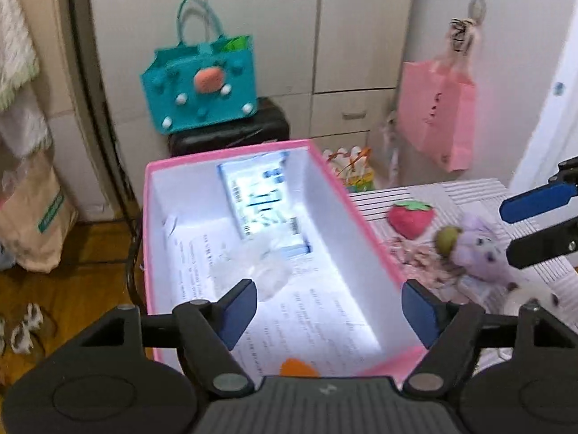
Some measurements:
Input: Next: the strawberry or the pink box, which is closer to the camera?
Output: pink box
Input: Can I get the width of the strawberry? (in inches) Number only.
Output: 2.1
